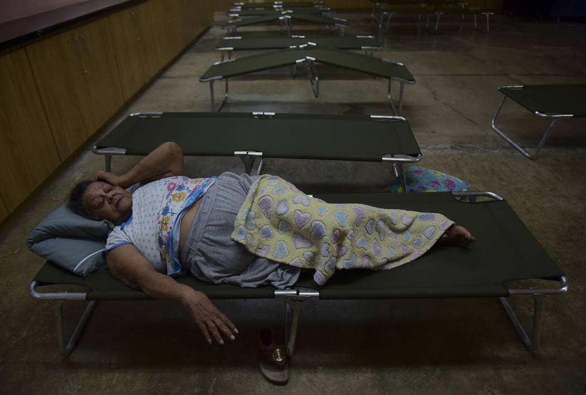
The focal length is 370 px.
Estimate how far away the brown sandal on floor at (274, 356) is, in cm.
133.6
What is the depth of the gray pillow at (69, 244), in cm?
140.2
